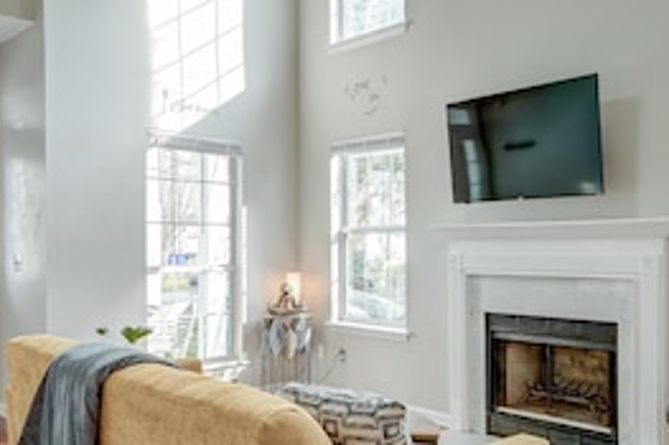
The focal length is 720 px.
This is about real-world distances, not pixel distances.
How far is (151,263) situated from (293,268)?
1.20 metres

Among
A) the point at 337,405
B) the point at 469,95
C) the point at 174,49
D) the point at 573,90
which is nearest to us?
the point at 337,405

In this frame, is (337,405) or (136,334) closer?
(337,405)

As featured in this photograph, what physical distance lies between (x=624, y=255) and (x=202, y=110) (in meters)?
3.36

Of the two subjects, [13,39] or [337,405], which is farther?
[13,39]

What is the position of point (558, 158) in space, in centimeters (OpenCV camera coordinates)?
(131, -37, 407)

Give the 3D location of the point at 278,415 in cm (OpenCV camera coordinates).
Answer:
(-13, 50, 188)

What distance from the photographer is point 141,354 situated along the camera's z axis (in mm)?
2726

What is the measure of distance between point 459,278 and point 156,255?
2.26 m

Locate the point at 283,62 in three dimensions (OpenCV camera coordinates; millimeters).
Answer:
(-380, -1316, 6120)

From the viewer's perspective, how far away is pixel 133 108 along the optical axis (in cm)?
538

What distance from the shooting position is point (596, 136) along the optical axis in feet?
12.7

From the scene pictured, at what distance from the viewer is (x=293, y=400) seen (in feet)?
7.40

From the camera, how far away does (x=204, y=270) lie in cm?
579

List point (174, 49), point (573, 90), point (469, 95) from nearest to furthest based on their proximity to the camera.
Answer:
point (573, 90)
point (469, 95)
point (174, 49)

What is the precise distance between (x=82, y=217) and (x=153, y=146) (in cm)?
73

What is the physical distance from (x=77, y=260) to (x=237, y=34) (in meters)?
2.15

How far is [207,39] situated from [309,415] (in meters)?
4.32

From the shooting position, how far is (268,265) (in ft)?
19.8

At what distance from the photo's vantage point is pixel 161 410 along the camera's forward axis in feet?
7.44

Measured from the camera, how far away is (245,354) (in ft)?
19.2

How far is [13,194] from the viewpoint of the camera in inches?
216

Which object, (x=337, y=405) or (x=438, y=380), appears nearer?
(x=337, y=405)
